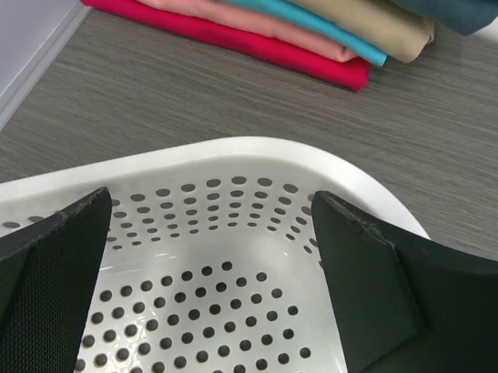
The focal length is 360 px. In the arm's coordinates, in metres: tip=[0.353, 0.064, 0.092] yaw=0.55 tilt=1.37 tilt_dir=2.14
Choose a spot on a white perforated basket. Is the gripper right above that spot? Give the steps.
White perforated basket: at (211, 284)
Going straight down, the gripper lands at: (224, 240)
Error right in the picture ≈ -0.007 m
Error up in the picture ≈ -0.023 m
Picture right, in the arm's axes = (cos(yaw), sin(yaw)) = (cos(0.55), sin(0.55)) = (0.853, 0.523)
Picture up, in the arm's axes = (-sin(yaw), cos(yaw)) = (-0.523, 0.853)
Move = error right · picture right + error up · picture up = -0.007 · (0.853, 0.523) + (-0.023) · (-0.523, 0.853) = (0.006, -0.023) m
Goal = tip + move = (0.353, 0.064) + (0.006, -0.023) = (0.359, 0.041) m
Length of the move = √(0.006² + (-0.023)²) = 0.024 m
Lined up (within 0.02 m)? 0.024 ≥ 0.02, so no
